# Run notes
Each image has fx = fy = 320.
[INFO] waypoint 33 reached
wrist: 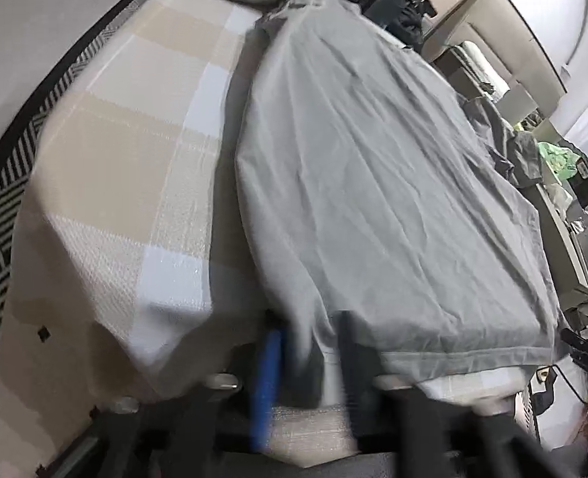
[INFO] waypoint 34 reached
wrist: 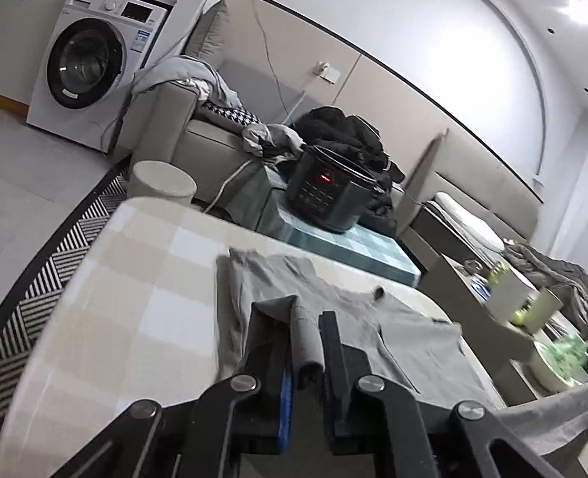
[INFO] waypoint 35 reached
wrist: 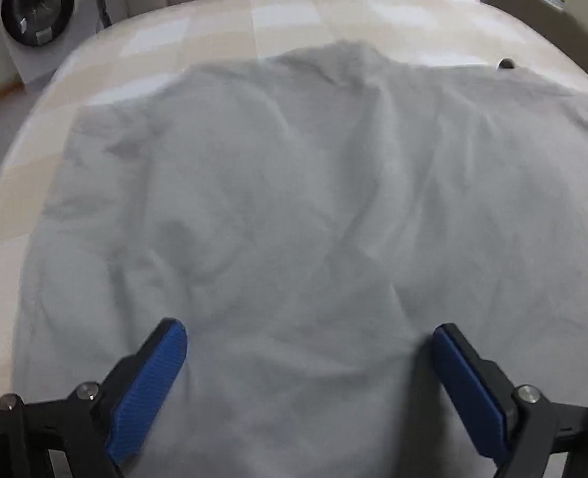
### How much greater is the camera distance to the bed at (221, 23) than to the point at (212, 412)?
182 mm

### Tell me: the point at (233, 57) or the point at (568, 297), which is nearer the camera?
the point at (568, 297)

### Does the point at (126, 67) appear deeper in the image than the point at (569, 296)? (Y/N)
Y

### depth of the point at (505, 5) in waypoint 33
2097 mm

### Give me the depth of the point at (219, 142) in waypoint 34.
1712 mm

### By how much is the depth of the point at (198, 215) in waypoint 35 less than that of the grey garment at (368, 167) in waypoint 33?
152 mm

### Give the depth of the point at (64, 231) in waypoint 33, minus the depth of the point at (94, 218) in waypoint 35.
-32 mm

